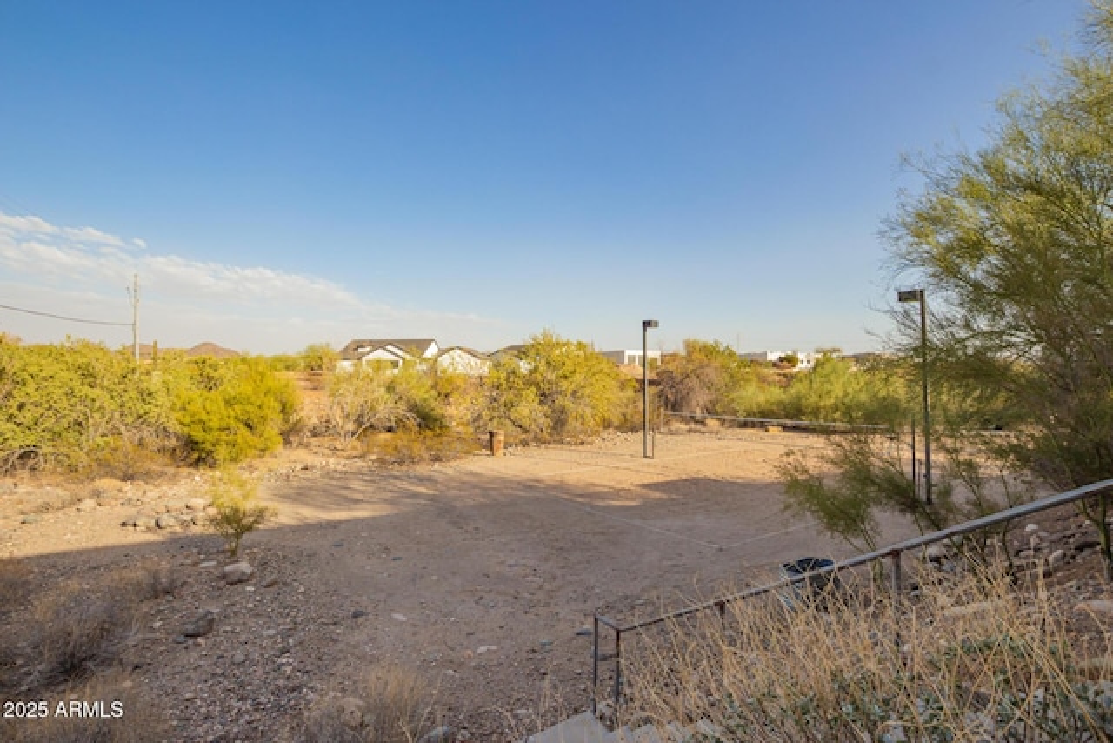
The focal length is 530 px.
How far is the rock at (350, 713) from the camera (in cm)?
305.5
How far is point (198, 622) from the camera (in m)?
4.520
